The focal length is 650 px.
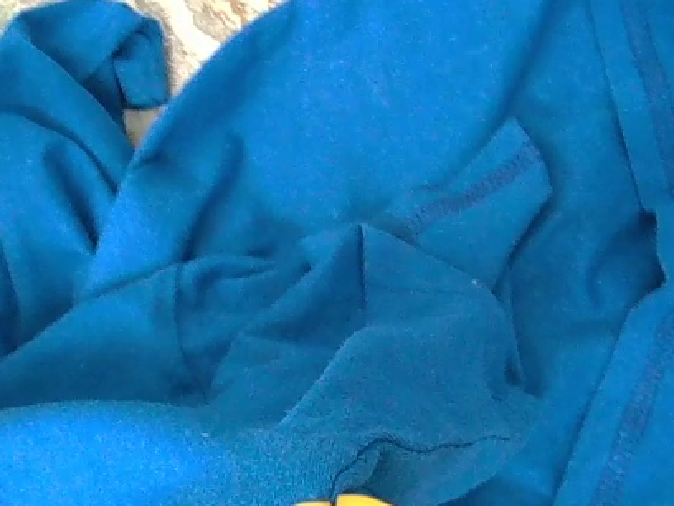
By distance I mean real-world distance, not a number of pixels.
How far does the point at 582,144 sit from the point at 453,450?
0.129 meters

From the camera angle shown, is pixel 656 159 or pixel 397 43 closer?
pixel 656 159

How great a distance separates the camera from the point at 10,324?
0.882 feet

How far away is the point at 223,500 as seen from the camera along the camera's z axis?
13.8cm

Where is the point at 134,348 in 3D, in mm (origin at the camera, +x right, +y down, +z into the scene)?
(-75, 35, 237)

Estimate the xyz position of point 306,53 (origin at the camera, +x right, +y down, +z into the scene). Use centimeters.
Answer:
(-1.3, -8.5, 28.0)

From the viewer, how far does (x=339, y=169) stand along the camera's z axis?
0.868 feet

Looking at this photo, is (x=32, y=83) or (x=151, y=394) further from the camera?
(x=32, y=83)

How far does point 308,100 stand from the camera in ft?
0.904

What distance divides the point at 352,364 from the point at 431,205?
9.0 centimetres

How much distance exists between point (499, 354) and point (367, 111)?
11.4 cm

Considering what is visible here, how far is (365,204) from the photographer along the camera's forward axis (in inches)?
10.11

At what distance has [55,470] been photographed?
169mm

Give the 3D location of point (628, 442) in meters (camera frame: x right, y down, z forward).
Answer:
(0.095, 0.062, 0.209)

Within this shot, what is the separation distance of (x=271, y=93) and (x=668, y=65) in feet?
0.499

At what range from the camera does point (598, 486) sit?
8.12 inches

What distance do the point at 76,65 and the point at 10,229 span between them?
0.077m

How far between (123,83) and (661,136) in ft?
0.729

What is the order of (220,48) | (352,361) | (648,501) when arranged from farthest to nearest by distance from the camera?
1. (220,48)
2. (648,501)
3. (352,361)

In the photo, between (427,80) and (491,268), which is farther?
(427,80)

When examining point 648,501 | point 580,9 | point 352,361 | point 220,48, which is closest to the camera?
point 352,361

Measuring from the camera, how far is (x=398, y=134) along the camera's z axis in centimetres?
26.0

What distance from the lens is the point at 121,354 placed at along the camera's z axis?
0.779 ft
